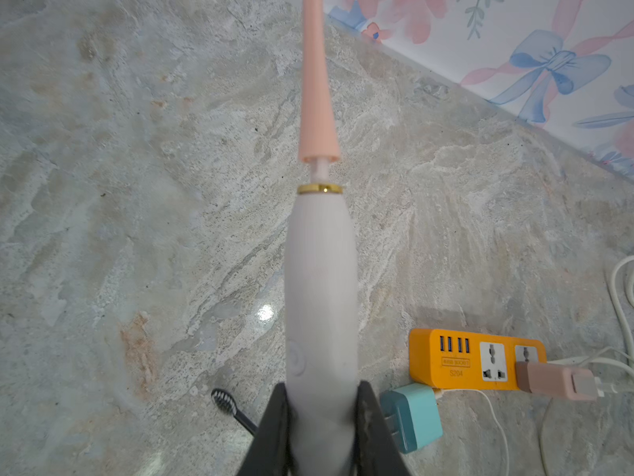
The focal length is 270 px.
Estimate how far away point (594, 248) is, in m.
0.435
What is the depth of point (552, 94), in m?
0.436
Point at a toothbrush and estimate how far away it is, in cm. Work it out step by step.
Position in the image: (321, 255)
Edges: (286, 238), (354, 237)
Span in the image = √((354 - 286)² + (238 - 237)²) = 68 px
True span ≈ 2.1 cm
Depth = focal length · true span / span in the image = 270 · 2.1 / 68 = 8.3 cm
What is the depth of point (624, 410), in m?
0.364
